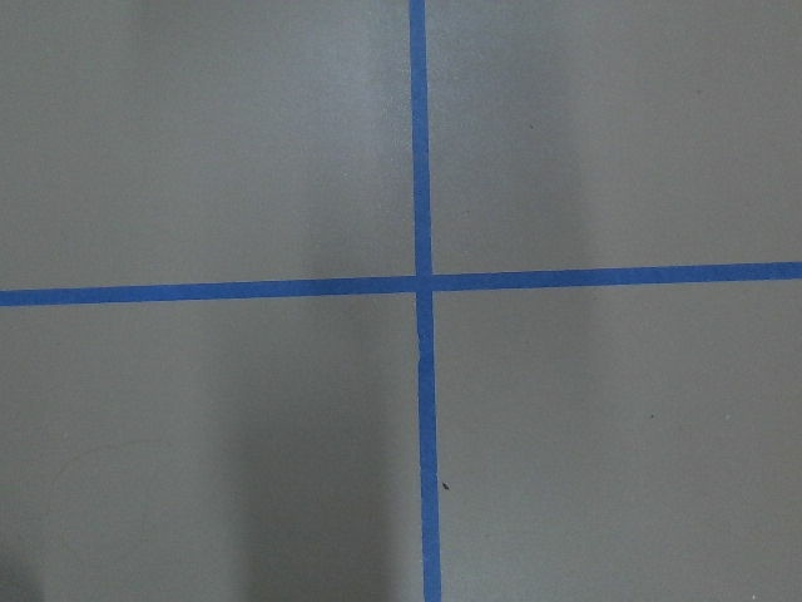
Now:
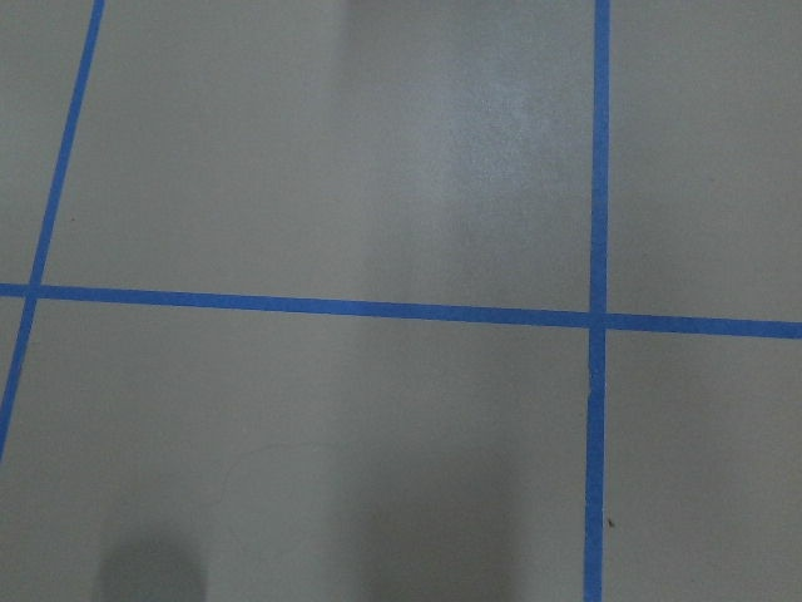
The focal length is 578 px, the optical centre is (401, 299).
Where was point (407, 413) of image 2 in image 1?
[237, 398]
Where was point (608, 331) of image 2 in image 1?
[435, 293]
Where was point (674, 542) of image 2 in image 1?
[507, 497]
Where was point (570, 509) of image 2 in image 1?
[406, 477]
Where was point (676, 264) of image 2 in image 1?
[498, 218]
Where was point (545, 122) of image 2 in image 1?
[361, 74]
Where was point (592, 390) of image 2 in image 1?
[421, 356]
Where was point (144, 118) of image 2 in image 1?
out of view
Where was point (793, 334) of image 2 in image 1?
[612, 280]
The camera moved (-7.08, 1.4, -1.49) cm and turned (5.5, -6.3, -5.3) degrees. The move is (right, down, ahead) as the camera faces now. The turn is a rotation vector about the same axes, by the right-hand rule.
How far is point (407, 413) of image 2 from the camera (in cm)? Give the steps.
Same point in image 1: (237, 398)
Lens distortion: small
With the camera's turn undone = (237, 398) rotated by (-5.5, 6.3, 5.3) degrees = (290, 440)
Parallax in x = 290 − 407 = -117 px
Pixels from centre = 290 − 401 = -111 px
Depth = (focal length × move right − pixels from centre × move ahead) ÷ parallax = (578 × (-7.08) − (-111) × (-1.49)) ÷ (-117) = (-4092.24 − 165.39) ÷ (-117) = -4257.63 ÷ (-117) = 36.4 cm
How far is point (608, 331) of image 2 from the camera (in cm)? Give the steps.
Same point in image 1: (435, 293)
Lens distortion: small
With the camera's turn undone = (435, 293) rotated by (-5.5, 6.3, 5.3) degrees = (497, 355)
Parallax in x = 497 − 608 = -111 px
Pixels from centre = 497 − 401 = 96 px
Depth = (focal length × move right − pixels from centre × move ahead) ÷ parallax = (578 × (-7.08) − 96 × (-1.49)) ÷ (-111) = (-4092.24 − (-143.04)) ÷ (-111) = -3949.2 ÷ (-111) = 35.6 cm
